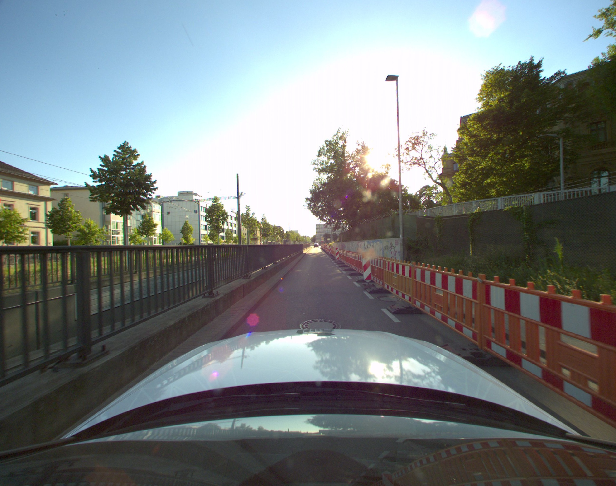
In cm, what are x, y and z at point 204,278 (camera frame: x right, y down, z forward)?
(-203, 69, 433)

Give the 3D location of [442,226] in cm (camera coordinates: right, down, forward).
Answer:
(644, -72, 1136)

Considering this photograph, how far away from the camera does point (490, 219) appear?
27.1 feet

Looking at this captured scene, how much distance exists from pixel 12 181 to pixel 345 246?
158 feet

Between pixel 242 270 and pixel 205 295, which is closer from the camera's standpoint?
pixel 205 295

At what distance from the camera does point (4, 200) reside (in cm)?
3103

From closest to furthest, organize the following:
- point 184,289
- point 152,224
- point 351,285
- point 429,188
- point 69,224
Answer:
point 184,289 → point 351,285 → point 69,224 → point 429,188 → point 152,224

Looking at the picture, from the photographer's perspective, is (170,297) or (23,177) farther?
(23,177)

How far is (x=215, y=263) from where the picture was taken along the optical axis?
482 centimetres

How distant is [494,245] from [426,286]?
5.43 meters

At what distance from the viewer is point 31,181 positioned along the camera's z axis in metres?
34.1

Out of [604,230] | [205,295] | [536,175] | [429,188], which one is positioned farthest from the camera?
[429,188]

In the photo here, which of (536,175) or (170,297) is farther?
(536,175)

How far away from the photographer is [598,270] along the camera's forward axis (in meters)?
4.28

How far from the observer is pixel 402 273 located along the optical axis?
5.76 meters

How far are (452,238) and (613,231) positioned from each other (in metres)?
5.75

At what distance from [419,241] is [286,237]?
58077 mm

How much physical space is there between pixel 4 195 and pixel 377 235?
4904 cm

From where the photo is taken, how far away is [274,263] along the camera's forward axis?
38.4 feet

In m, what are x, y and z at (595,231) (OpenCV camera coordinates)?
(6.34, -0.24, 5.15)

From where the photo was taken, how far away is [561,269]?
4848mm

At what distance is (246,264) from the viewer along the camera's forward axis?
6983mm

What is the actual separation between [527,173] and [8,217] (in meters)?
53.1
